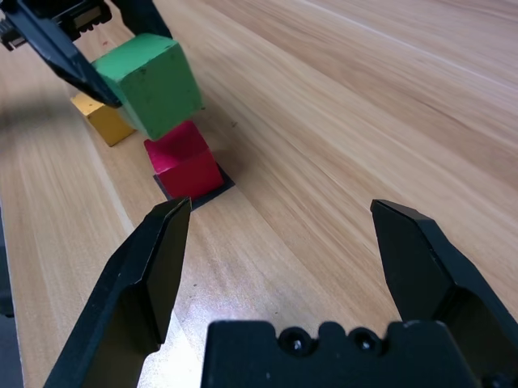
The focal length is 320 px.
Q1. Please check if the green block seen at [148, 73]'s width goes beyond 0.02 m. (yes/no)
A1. Yes

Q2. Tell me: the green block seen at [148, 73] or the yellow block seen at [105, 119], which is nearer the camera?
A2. The green block

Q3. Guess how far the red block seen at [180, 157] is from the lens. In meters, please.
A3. Roughly 0.216 m

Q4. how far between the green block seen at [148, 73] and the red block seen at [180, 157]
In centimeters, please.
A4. Roughly 6.5 cm

